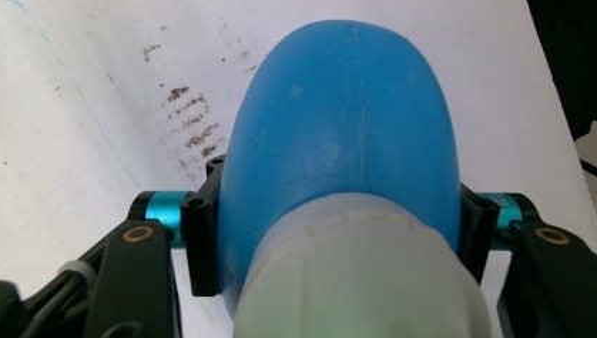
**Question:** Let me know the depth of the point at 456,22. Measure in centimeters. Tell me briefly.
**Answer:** Approximately 20.7 centimeters.

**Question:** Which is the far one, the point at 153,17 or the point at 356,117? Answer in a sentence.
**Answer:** I'd go with the point at 153,17.

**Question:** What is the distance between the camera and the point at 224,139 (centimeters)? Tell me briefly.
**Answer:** Roughly 22.2 centimeters.

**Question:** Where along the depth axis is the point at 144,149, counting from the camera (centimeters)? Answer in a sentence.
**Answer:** It's about 22.4 centimeters away.

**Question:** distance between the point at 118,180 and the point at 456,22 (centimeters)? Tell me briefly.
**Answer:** 26.4 centimeters

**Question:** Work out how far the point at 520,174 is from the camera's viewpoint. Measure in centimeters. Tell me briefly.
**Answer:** 22.6 centimeters, roughly.

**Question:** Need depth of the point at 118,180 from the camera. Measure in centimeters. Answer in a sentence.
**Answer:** The depth is 22.9 centimeters.

